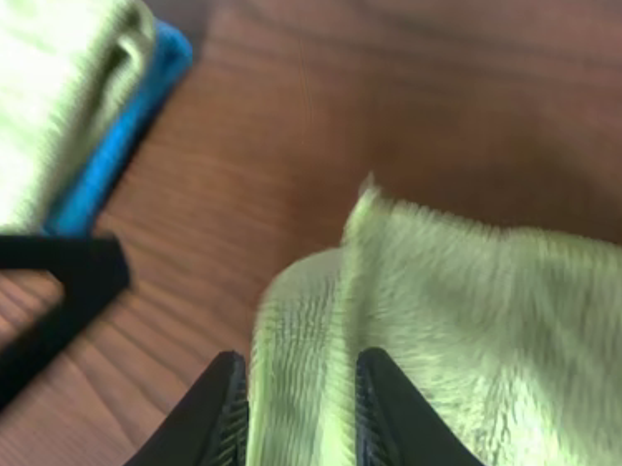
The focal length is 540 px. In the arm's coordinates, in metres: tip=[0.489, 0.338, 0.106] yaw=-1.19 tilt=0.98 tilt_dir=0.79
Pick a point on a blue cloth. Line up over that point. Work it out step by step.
Blue cloth: at (75, 209)
Where the gripper would land: (450, 416)
Offset right in the picture ≈ -0.193 m
Offset up in the picture ≈ 0.108 m
Picture right, in the arm's axes = (cos(yaw), sin(yaw)) = (cos(-1.19), sin(-1.19)) = (0.372, -0.928)
Picture up, in the arm's axes = (-sin(yaw), cos(yaw)) = (0.928, 0.372)
Move = offset right · picture right + offset up · picture up = -0.193 · (0.372, -0.928) + 0.108 · (0.928, 0.372) = (0.028, 0.219) m
Goal = tip + move = (0.489, 0.338) + (0.028, 0.219) = (0.517, 0.557) m
Distance to move = √(0.028² + 0.219²) = 0.221 m
Lined up already (within 0.02 m)? 0.221 ≥ 0.02, so no
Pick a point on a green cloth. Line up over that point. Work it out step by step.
Green cloth: at (17, 82)
Where the gripper would land: (450, 416)
Offset right in the picture ≈ -0.190 m
Offset up in the picture ≈ 0.161 m
Picture right, in the arm's axes = (cos(yaw), sin(yaw)) = (cos(-1.19), sin(-1.19)) = (0.372, -0.928)
Picture up, in the arm's axes = (-sin(yaw), cos(yaw)) = (0.928, 0.372)
Move = offset right · picture right + offset up · picture up = -0.190 · (0.372, -0.928) + 0.161 · (0.928, 0.372) = (0.079, 0.236) m
Goal = tip + move = (0.489, 0.338) + (0.079, 0.236) = (0.568, 0.574) m
Distance to move = √(0.079² + 0.236²) = 0.249 m
Lined up already (within 0.02 m)? 0.249 ≥ 0.02, so no
